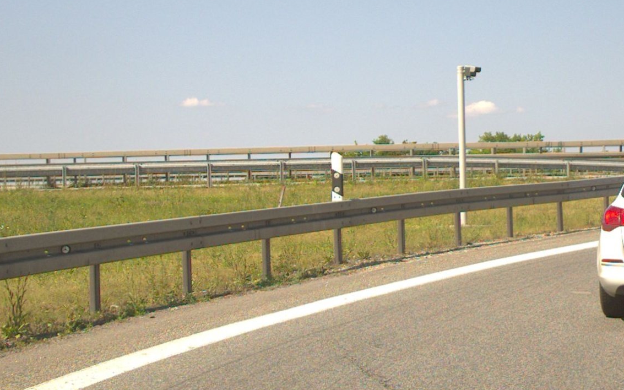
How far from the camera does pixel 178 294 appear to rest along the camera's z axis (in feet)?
56.7

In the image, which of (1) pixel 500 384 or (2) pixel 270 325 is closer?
(1) pixel 500 384

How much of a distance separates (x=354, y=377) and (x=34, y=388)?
6.82 feet

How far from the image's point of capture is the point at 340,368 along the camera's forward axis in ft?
42.1

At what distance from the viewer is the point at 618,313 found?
15.4 m

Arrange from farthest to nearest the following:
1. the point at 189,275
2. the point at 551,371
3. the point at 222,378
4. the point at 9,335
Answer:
1. the point at 189,275
2. the point at 9,335
3. the point at 551,371
4. the point at 222,378

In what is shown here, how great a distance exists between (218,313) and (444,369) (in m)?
3.63

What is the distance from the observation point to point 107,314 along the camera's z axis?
15.5 m

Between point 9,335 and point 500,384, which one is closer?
point 500,384

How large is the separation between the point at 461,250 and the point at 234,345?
10.3 m

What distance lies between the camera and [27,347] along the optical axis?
1327 cm

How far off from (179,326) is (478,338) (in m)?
2.35

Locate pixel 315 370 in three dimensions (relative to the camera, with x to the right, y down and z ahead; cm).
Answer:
(2, 114, 1232)

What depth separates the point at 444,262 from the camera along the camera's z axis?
2166cm

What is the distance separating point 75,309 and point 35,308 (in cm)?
48

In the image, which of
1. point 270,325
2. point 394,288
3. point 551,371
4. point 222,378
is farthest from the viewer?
point 394,288

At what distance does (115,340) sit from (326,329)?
1.95 m

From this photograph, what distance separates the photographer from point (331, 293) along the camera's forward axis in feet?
58.3

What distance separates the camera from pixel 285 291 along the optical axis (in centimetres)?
1807

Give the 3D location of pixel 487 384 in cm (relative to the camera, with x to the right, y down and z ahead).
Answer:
(110, 118, 1184)

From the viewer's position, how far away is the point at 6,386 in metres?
11.2

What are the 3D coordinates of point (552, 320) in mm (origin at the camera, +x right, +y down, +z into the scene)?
(2022, 1045, 15851)

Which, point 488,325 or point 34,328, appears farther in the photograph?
point 488,325
